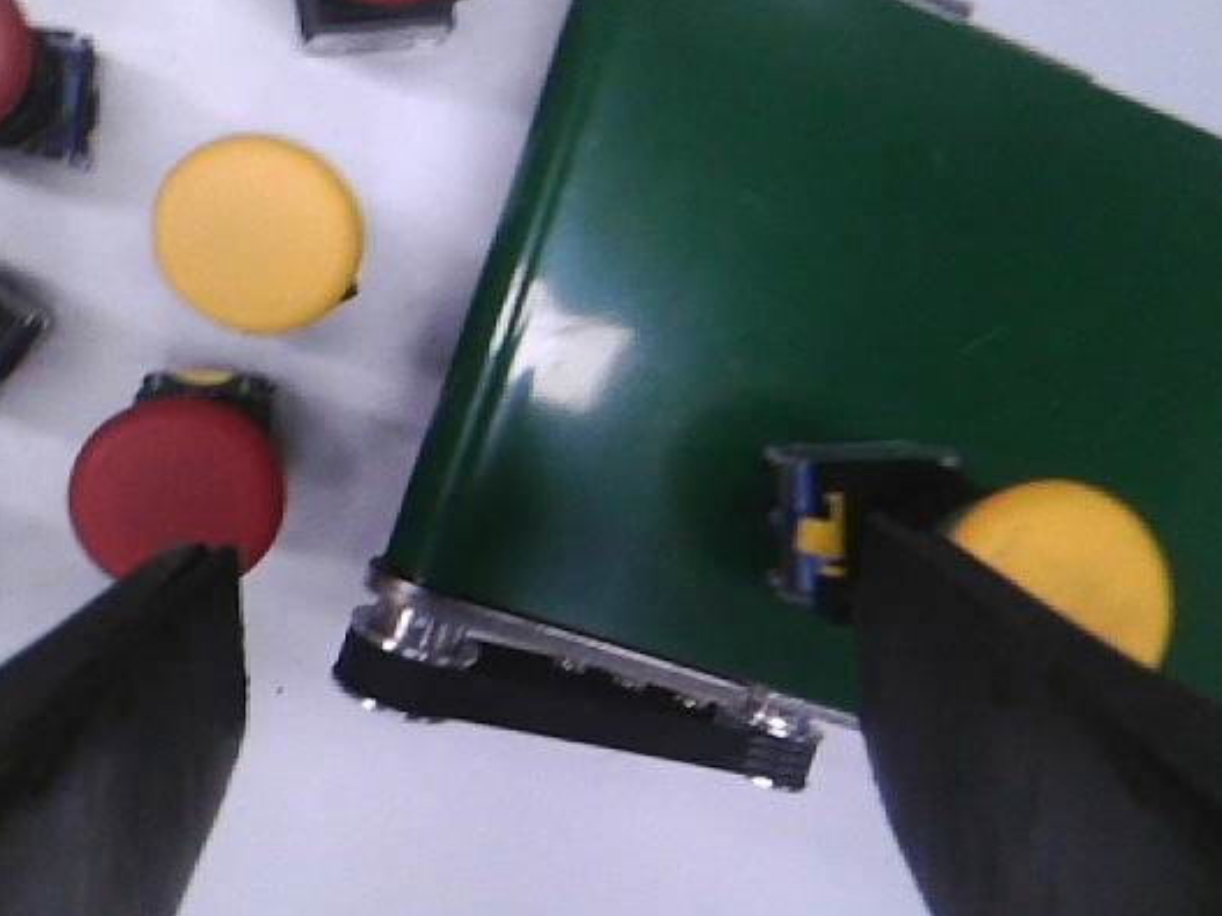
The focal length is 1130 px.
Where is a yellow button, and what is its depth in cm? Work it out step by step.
Location: (256, 214)
Opposite edges: (154, 233), (360, 233)
Span in the image = 360 - 154 = 206 px
Real span ≈ 3.7 cm
Distance from the camera = focal length × real span / span in the image = 1130 × 3.7 / 206 = 20.3 cm
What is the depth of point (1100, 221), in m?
0.251
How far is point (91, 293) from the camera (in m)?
0.278
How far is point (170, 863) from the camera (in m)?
0.099
